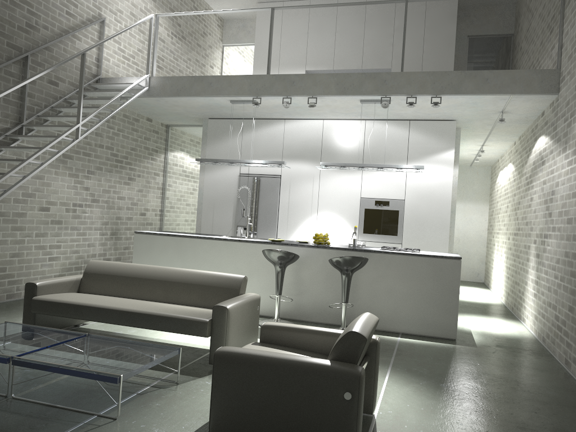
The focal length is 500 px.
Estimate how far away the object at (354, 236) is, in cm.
679.1
